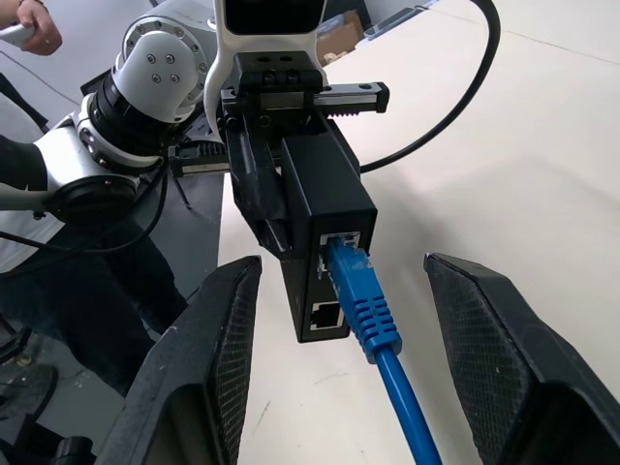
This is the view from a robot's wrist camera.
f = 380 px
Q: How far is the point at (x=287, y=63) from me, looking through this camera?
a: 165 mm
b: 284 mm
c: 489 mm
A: a
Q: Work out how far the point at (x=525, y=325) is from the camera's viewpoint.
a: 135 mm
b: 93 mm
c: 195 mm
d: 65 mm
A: d
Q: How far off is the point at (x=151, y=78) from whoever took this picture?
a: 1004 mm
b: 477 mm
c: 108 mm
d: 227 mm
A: d
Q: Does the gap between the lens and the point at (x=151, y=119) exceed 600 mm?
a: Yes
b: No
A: b
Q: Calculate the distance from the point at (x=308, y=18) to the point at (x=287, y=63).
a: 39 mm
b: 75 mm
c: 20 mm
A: c
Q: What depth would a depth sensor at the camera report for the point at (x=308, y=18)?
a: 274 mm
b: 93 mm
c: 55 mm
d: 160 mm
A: d
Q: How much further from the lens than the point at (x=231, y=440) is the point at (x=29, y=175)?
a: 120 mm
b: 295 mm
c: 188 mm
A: c
